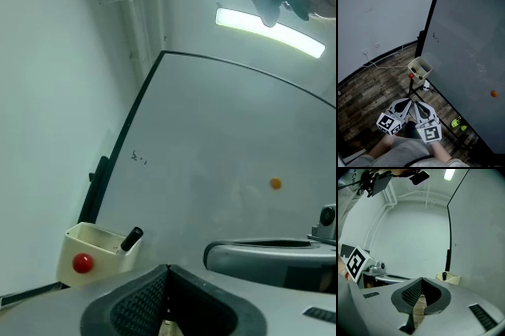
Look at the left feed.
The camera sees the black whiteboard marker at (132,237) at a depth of 8.4 in.
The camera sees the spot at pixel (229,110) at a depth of 19.5 in.
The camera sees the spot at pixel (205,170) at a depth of 15.5 in.
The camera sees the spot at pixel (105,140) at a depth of 86.9 in.
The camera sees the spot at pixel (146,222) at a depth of 13.0 in.
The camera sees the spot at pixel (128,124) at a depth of 17.4 in.
